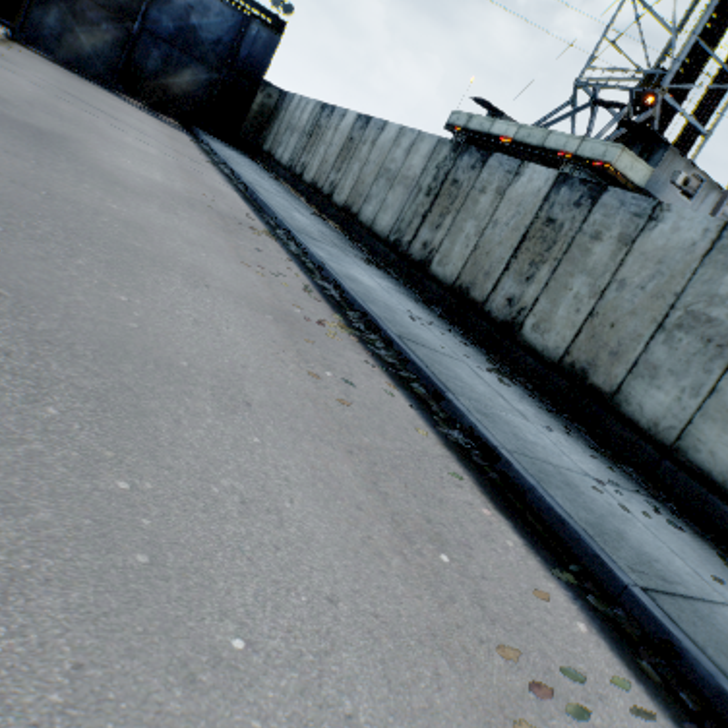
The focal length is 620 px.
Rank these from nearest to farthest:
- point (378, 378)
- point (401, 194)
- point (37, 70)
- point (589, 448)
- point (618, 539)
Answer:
1. point (618, 539)
2. point (378, 378)
3. point (589, 448)
4. point (401, 194)
5. point (37, 70)

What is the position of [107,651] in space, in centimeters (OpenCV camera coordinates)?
(-89, 100, 221)

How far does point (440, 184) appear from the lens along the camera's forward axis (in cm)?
1448

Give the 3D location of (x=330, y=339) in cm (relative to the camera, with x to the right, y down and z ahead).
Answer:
(-39, -30, 743)

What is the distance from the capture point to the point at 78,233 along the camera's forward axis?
633 centimetres

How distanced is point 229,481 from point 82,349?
144 centimetres

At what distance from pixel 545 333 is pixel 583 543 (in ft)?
18.7

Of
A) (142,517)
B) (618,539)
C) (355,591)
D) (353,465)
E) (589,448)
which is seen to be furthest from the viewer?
(589,448)

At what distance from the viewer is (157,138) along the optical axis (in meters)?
18.2

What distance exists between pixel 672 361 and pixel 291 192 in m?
16.7

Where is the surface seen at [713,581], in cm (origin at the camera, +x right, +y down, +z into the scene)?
(321, 199, 561)

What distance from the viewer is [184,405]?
162 inches

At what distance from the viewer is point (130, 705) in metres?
2.07

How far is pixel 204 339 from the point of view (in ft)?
17.6

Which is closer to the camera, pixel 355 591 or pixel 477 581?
pixel 355 591

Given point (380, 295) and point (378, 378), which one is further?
point (380, 295)

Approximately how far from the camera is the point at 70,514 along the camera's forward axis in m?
2.73

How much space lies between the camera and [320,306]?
8.78 meters

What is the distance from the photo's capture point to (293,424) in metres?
4.69

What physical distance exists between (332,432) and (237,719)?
9.19 feet

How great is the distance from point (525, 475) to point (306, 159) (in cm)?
1981

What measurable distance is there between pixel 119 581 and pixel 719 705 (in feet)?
12.0

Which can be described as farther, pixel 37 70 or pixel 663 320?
pixel 37 70
